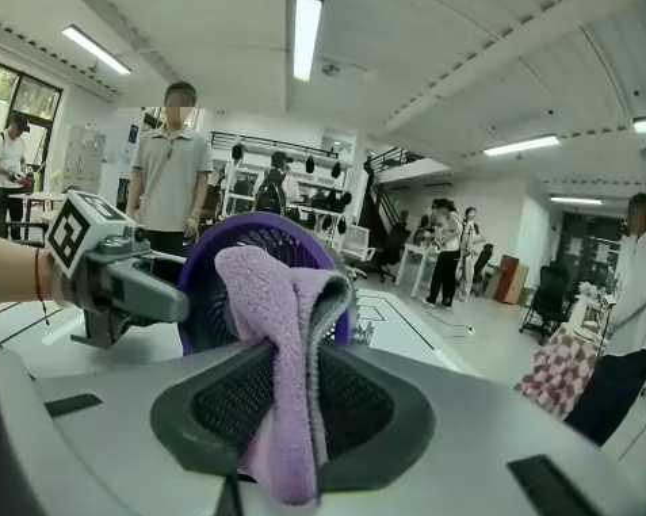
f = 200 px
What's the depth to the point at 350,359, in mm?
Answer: Roughly 90 mm.
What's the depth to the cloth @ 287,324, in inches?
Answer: Looks like 3.8 in.
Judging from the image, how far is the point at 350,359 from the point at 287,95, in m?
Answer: It's about 3.909 m.
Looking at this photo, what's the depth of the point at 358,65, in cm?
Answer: 189.2 cm, roughly.
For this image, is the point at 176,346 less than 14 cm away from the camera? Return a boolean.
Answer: false
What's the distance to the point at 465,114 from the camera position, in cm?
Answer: I'd say 232.9 cm.
